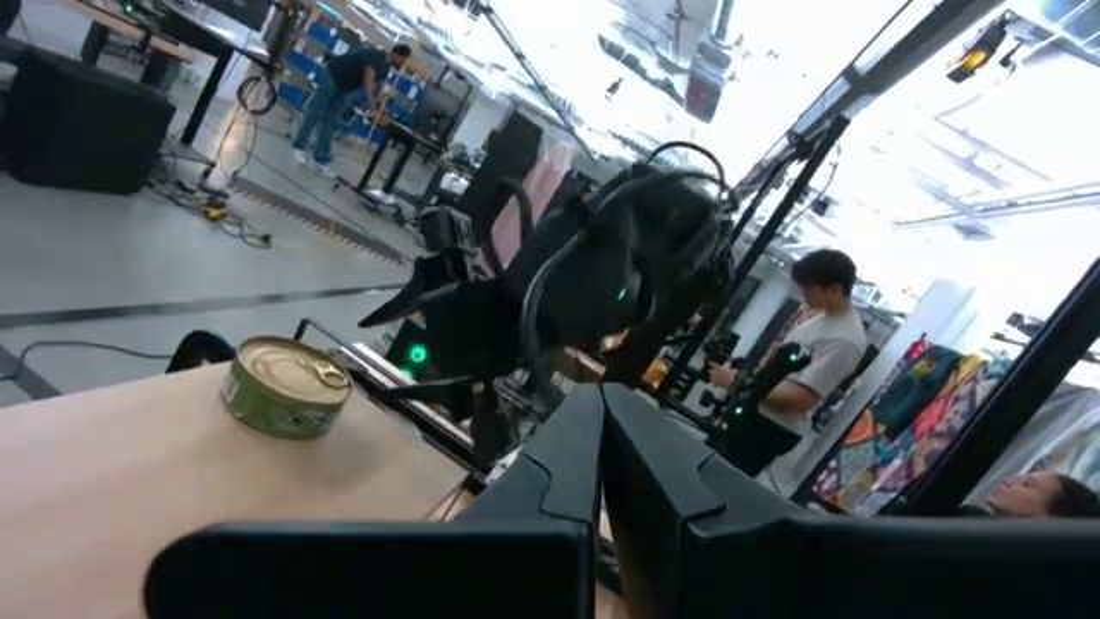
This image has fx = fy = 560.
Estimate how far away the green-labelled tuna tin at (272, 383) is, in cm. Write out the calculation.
Physical size ≈ 8.0 cm
Edge pixels: (231, 364), (337, 413)
Size in the image = √((337 - 231)² + (413 - 364)²) = 117 px
Distance from the camera = focal length · physical size / size in the image = 560 · 8.0 / 117 = 38.3 cm
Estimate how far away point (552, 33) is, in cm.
487.9
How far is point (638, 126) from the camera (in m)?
4.99
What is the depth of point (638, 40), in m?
4.84
